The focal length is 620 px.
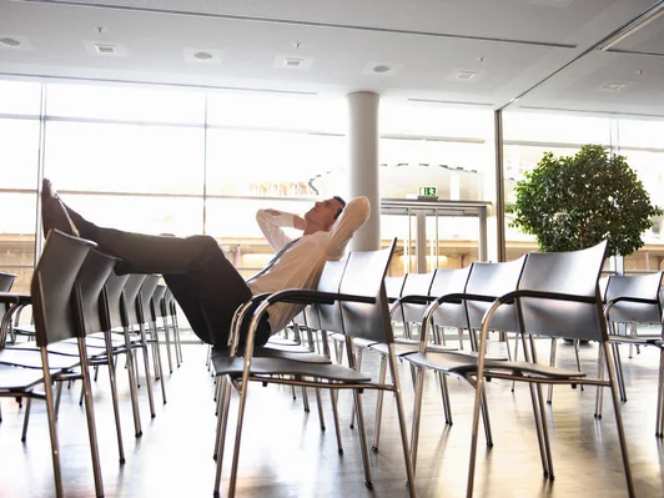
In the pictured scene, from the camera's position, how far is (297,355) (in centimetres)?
229

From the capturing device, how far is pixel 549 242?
6.46m

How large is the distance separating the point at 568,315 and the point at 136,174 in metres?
7.49

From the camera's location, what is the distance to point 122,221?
28.1 ft

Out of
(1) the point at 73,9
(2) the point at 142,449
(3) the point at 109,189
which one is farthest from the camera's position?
(3) the point at 109,189

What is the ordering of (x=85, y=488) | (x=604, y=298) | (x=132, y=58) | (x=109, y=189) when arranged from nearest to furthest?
1. (x=85, y=488)
2. (x=604, y=298)
3. (x=132, y=58)
4. (x=109, y=189)

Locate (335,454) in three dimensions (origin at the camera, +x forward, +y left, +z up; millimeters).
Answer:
(2422, -12, -803)

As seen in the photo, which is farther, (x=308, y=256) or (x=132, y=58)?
(x=132, y=58)

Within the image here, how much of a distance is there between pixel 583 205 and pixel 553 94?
247cm

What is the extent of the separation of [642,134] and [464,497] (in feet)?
21.3

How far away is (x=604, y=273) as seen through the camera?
834cm

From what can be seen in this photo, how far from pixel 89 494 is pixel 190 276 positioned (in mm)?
783

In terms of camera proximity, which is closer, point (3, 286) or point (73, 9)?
point (3, 286)

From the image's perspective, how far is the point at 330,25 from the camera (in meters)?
6.17

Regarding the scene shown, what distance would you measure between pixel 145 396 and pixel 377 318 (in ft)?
8.23

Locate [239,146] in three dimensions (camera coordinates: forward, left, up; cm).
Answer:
(886, 132, 146)

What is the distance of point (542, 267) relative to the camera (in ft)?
7.98

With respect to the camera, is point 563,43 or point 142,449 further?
point 563,43

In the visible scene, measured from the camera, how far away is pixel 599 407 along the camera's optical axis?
3.25m

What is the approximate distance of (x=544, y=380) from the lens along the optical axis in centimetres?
180

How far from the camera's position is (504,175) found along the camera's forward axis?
9.18 meters

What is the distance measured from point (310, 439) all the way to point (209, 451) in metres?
0.45

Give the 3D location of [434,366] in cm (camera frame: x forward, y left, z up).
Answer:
(188, -31, -36)
